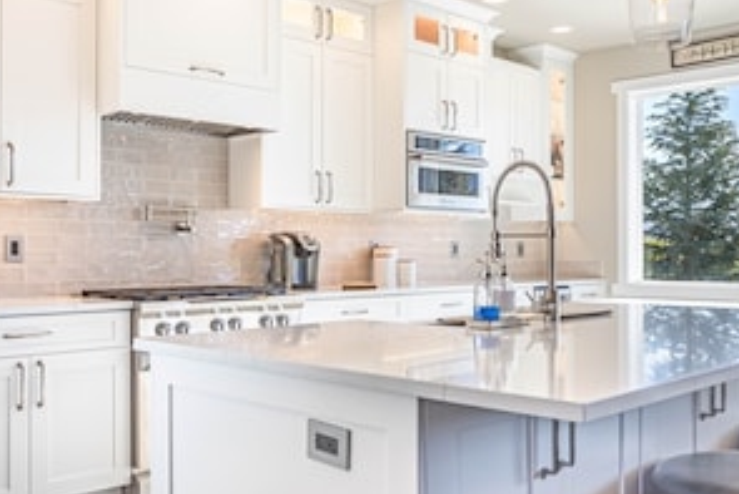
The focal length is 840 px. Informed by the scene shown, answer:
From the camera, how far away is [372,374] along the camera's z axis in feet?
4.85

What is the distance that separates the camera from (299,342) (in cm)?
198

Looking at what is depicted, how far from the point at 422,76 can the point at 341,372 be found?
386 centimetres

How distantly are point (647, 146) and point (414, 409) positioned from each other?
5389mm

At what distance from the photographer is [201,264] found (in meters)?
4.53

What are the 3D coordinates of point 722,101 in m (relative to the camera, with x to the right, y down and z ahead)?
(2.48, -1.01, 5.96)

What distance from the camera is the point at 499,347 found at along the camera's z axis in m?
1.91

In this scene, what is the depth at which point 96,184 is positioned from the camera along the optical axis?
12.4 feet

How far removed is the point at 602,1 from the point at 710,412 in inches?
136

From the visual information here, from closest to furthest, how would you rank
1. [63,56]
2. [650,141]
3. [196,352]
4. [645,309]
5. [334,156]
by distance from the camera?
[196,352] < [645,309] < [63,56] < [334,156] < [650,141]

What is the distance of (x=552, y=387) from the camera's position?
1338 mm

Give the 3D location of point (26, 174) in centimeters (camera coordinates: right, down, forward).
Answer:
(-143, -30, 354)

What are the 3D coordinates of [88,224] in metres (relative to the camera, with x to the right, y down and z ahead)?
(-1.34, -0.11, 4.05)

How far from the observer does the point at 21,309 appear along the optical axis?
3244mm

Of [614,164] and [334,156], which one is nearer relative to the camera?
[334,156]

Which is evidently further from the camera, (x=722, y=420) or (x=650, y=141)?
(x=650, y=141)

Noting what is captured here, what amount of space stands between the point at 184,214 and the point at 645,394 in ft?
11.2

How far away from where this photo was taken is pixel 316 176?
4.77 m

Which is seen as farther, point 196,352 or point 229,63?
point 229,63

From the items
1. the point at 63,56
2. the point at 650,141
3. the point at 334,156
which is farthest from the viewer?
the point at 650,141

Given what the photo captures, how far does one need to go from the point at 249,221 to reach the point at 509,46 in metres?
2.68

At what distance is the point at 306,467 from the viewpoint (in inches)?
66.0

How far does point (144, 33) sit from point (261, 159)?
0.94m
